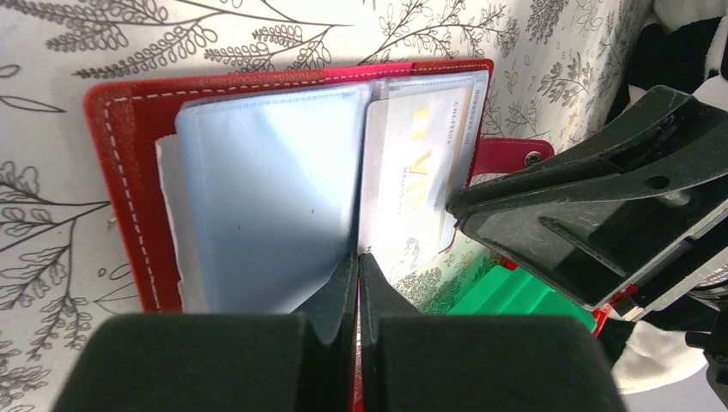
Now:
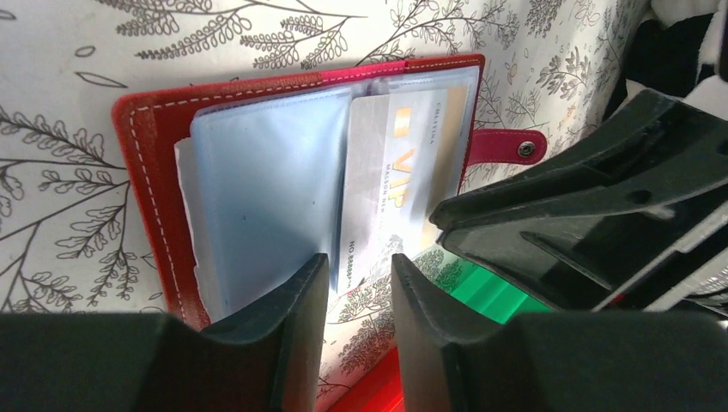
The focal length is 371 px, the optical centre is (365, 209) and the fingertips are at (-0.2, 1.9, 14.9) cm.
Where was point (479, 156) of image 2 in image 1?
[485, 166]
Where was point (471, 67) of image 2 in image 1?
[480, 71]
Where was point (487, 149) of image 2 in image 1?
[492, 159]
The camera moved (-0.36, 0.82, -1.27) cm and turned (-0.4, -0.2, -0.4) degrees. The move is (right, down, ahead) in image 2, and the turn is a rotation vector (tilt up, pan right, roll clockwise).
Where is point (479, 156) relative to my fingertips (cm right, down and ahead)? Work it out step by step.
In image 1: (485, 166)
Lens distortion: small
Corrected for the turn = (485, 166) rotated by (0.4, 0.2, 0.4) degrees = (487, 164)
Parallax in x = 487 − 479 = 8 px, too small to triangulate
Estimated depth ≈ 20.2 cm
Right of the camera = (x − centre x) × depth / focal length = (479 − 365) × 20.2 / 371 = 6.2 cm
Down from the camera = (y − centre y) × depth / focal length = (156 − 209) × 20.2 / 371 = -2.9 cm
Offset = (right, down, depth) − fingertips = (6.2, -2.9, 20.2) − (-0.2, 1.9, 14.9) = (6.4, -4.8, 5.3) cm
Is that point where the fingertips would close? no
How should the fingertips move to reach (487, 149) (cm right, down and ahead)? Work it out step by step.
In image 1: (492, 159)
Lens distortion: small
Corrected for the turn = (492, 159) rotated by (0.4, 0.2, 0.4) degrees = (494, 157)
Parallax in y = 157 − 149 = 8 px, too small to triangulate
Estimated depth ≈ 19.9 cm
Right of the camera = (x − centre x) × depth / focal length = (487 − 365) × 19.9 / 371 = 6.5 cm
Down from the camera = (y − centre y) × depth / focal length = (149 − 209) × 19.9 / 371 = -3.2 cm
Offset = (right, down, depth) − fingertips = (6.5, -3.2, 19.9) − (-0.2, 1.9, 14.9) = (6.7, -5.1, 5.0) cm
Is that point where the fingertips would close? no
